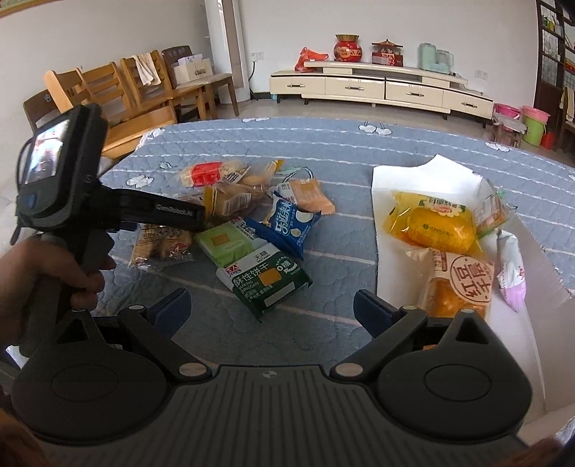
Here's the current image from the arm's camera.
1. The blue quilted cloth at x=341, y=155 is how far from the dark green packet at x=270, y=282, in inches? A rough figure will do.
approx. 10 in
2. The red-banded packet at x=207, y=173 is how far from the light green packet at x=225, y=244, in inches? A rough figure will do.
approx. 6 in
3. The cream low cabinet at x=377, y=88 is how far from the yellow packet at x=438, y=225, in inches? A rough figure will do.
approx. 91 in
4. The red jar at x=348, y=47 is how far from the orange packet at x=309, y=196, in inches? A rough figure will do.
approx. 92 in
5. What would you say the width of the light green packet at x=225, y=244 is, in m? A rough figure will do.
approx. 0.05 m
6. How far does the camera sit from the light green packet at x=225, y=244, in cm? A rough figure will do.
approx. 24 cm
